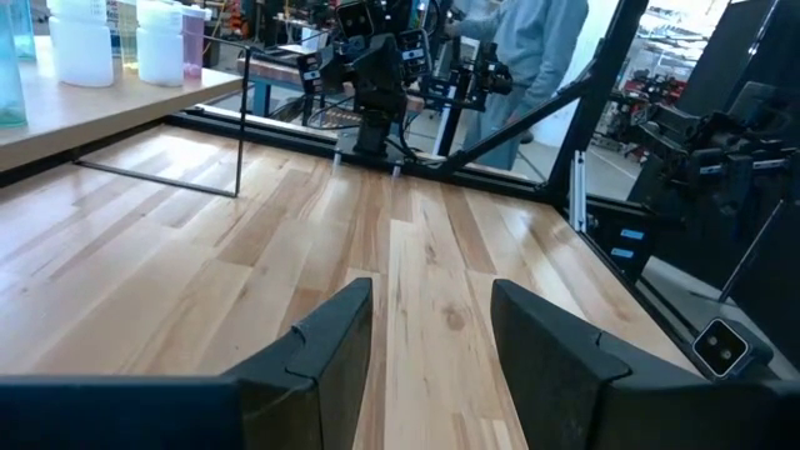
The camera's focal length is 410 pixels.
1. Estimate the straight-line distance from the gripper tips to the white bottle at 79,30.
32.5 cm
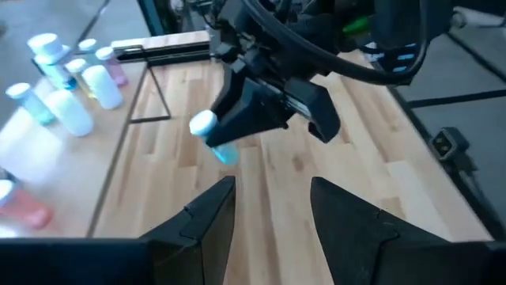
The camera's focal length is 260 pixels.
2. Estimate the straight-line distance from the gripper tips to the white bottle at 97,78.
36.9 cm
